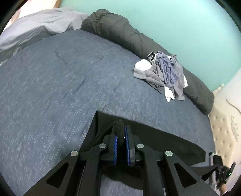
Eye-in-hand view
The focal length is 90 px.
How far is the bed at column 52, row 75 from me, looking through this camera?
Options: 10.3 inches | 4.9 inches | 2.3 inches | 1.1 inches
=> 10.3 inches
Can you tell me whether the point at column 190, row 69 or the point at column 156, row 78 is closer to the camera?
Options: the point at column 190, row 69 | the point at column 156, row 78
=> the point at column 156, row 78
Report the depth value at the point at column 181, row 82.
Options: 28.2 inches | 58.7 inches | 13.5 inches | 6.5 inches
=> 28.2 inches
Would the point at column 127, row 34 be farther from the viewpoint than the point at column 152, row 29?
Options: Yes | No
=> No
From this vantage point, how far off is the point at column 57, row 52?
Options: 7.7 inches | 13.0 inches
=> 13.0 inches
